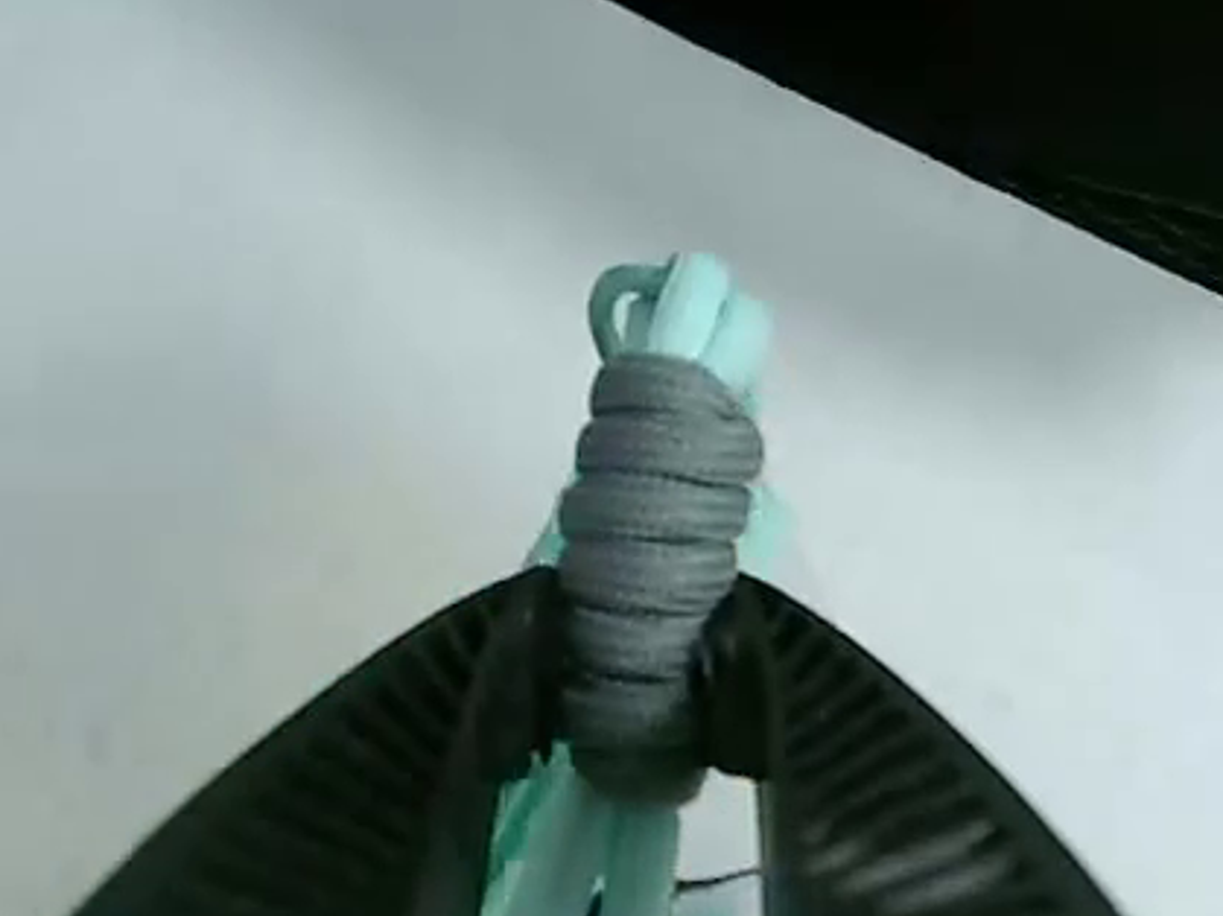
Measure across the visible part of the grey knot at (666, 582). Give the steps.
Physical size ≈ 1.7 cm
Opposite edges: (562, 563), (725, 593)
Size in the image = √((725 − 562)² + (593 − 563)²) = 166 px
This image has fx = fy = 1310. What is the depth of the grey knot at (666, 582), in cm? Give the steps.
Distance = focal length × physical size ÷ size in the image = 1310 × 1.7 ÷ 166 = 13.4 cm
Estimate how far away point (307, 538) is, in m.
0.403
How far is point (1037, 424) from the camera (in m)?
0.458
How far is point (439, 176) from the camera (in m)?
0.473
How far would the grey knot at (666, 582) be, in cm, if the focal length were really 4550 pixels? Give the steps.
Distance = focal length × physical size ÷ size in the image = 4550 × 1.7 ÷ 166 = 46.6 cm
